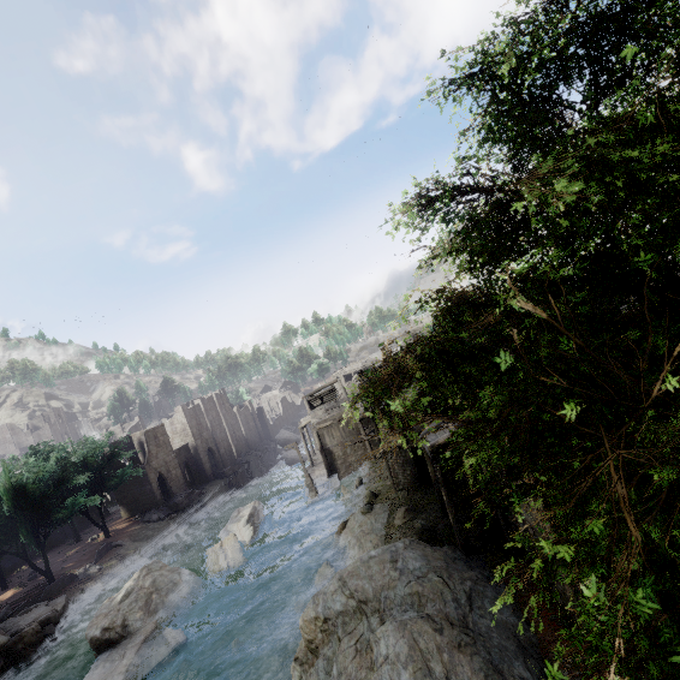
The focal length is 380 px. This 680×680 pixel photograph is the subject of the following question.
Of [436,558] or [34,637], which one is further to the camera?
[34,637]

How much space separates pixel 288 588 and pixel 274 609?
5.69 ft

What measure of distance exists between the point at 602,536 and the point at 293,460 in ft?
202

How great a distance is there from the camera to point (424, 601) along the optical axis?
1286 cm

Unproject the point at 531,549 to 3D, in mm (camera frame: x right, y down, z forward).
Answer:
(7021, 7776, 13984)

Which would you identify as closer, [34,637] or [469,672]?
[469,672]

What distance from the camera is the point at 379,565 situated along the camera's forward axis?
598 inches

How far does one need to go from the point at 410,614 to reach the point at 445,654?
1.98 m

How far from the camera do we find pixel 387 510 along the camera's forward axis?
1021 inches

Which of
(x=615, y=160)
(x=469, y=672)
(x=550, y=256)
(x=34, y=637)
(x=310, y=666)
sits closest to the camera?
(x=615, y=160)

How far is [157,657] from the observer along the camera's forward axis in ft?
66.7

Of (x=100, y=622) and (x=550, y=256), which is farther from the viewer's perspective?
(x=100, y=622)

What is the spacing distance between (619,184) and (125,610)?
103ft

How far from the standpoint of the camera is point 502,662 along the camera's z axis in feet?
33.6

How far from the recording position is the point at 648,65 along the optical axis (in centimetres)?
454

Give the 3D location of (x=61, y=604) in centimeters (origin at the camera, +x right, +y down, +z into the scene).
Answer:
(-2189, 2095, 2922)

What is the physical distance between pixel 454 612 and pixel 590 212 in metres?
12.8

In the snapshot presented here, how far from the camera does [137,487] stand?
1920 inches

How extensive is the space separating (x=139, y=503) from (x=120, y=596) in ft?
91.4

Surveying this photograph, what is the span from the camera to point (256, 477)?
5697 centimetres

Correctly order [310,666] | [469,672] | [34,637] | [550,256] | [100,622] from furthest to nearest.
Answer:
[34,637] → [100,622] → [310,666] → [469,672] → [550,256]

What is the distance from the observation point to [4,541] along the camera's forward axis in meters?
31.7

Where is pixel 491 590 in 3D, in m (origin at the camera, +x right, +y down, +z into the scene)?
(5.41, 9.02, 13.53)
